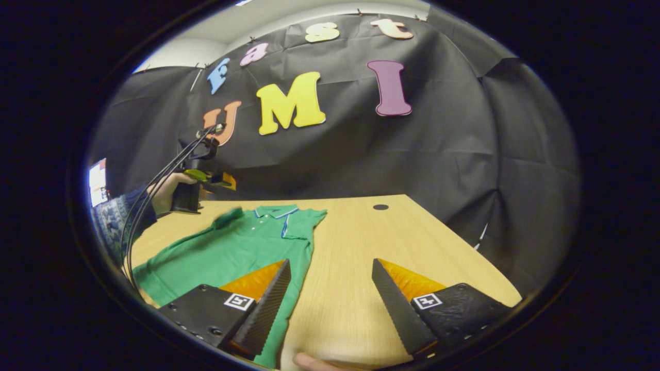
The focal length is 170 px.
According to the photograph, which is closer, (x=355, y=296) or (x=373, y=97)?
(x=355, y=296)

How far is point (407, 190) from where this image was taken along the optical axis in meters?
0.660

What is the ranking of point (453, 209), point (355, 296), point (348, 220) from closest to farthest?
1. point (355, 296)
2. point (348, 220)
3. point (453, 209)

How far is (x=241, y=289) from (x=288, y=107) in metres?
0.782

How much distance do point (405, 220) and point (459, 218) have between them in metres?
0.337

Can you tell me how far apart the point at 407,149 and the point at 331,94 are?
16.42 inches

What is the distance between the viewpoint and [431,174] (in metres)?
0.573

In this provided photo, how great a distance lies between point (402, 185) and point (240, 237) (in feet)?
2.112

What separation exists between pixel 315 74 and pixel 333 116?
0.275 meters

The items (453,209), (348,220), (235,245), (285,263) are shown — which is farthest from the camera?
(453,209)

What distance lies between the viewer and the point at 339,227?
431mm

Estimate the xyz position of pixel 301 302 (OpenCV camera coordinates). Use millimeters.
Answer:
(-44, 189, 187)

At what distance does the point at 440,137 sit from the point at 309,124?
554 mm

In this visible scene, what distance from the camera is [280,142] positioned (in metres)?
0.706

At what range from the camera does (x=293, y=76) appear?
60.6 cm

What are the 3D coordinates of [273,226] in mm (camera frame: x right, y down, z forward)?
(-169, 122, 447)

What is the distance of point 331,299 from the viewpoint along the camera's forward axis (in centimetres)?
19.1

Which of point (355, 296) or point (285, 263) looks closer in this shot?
point (285, 263)

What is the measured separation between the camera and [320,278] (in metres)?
0.242

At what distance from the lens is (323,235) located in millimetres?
394

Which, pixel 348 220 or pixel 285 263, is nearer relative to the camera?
pixel 285 263

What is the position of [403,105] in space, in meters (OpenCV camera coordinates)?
(0.287, -0.385, 0.532)

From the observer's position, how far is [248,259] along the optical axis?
0.293m
